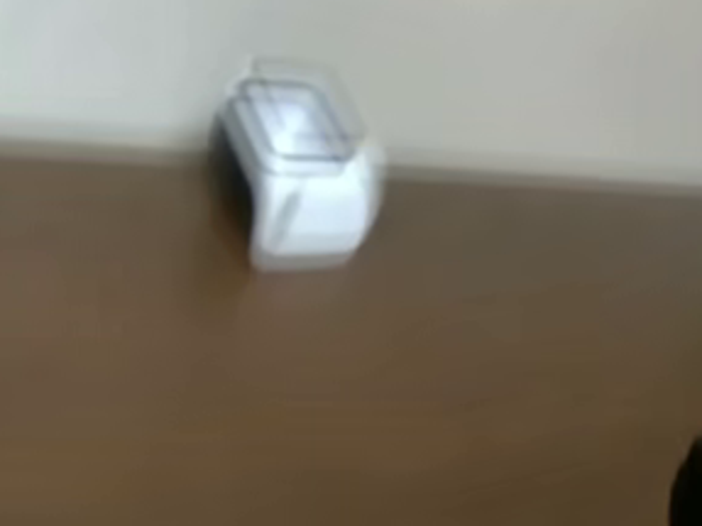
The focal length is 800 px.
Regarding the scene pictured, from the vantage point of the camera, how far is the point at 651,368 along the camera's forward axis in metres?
0.566

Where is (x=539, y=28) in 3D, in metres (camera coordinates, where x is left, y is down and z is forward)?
(-0.175, -0.220, 0.739)

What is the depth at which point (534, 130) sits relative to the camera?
0.806 metres

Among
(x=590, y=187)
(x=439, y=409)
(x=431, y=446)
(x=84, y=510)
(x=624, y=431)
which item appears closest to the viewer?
(x=84, y=510)

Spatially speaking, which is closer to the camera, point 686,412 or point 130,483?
point 130,483

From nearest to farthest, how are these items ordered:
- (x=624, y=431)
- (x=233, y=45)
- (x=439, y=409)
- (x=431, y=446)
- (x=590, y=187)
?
(x=431, y=446)
(x=439, y=409)
(x=624, y=431)
(x=233, y=45)
(x=590, y=187)

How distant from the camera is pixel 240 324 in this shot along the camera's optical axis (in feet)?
1.556

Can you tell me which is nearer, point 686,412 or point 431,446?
point 431,446

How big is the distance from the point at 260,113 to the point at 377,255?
13.7 centimetres

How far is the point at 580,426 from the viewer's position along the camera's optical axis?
480 millimetres

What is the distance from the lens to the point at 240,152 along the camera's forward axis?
0.533 metres

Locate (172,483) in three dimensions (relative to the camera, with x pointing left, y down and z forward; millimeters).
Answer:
(79, 97, 354)

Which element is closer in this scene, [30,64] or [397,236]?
[30,64]

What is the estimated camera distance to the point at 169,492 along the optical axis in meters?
0.350

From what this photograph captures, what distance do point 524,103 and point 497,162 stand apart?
0.211 ft

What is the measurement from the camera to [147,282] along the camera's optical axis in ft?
1.584

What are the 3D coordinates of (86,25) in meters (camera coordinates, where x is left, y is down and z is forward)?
(0.195, -0.175, 0.560)

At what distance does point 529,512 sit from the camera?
406 millimetres

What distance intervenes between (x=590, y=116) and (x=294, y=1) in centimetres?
36.2

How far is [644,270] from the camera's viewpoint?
713 millimetres

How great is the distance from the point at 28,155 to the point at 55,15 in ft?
0.354

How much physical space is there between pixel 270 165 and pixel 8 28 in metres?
0.216

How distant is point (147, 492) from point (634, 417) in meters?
0.304
